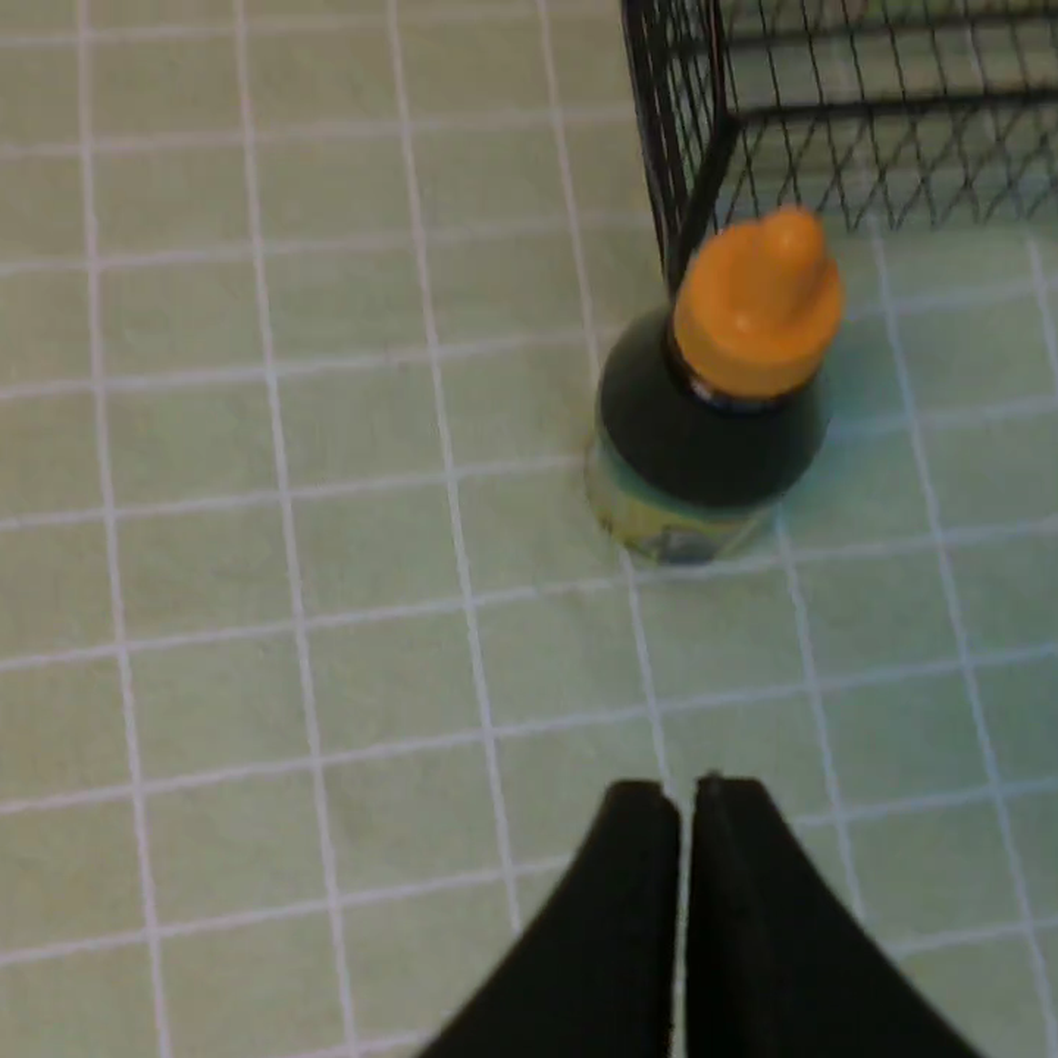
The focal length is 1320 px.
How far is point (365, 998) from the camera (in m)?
0.358
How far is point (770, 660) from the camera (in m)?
0.387
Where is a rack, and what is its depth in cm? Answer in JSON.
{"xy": [904, 112], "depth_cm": 31.1}
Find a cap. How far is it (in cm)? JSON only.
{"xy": [760, 296], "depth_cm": 24.2}
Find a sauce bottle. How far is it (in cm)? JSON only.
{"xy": [707, 409], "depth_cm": 27.6}
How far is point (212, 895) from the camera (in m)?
0.360
